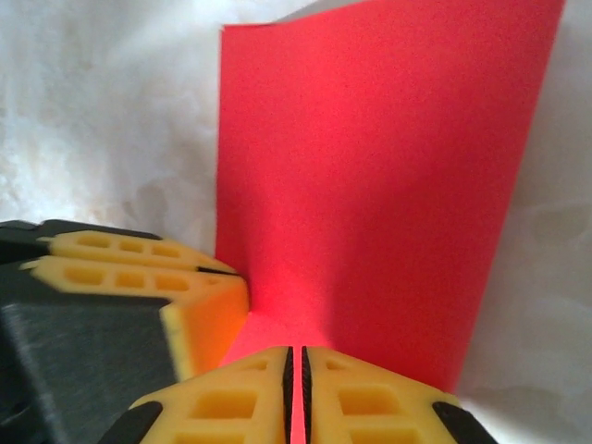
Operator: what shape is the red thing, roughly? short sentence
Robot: It's a flat, roughly four-sided sheet with straight edges.
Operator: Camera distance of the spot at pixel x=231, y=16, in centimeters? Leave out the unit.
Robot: 11.0
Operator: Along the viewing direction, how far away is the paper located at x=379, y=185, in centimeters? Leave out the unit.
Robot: 9.0
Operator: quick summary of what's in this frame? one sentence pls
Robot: A red sheet that looks like paper lies on a pale marbled surface, with yellow and black gripper fingers at the bottom and another yellow and black gripper at the left touching the sheet's edge.
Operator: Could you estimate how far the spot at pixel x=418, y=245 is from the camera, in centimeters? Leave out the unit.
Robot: 8.7
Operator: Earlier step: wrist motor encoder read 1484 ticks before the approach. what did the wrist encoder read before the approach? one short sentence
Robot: The wrist encoder read 1484 ticks.
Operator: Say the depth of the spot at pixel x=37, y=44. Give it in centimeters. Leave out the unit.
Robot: 20.2
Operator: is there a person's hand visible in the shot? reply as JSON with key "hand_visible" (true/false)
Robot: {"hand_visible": false}
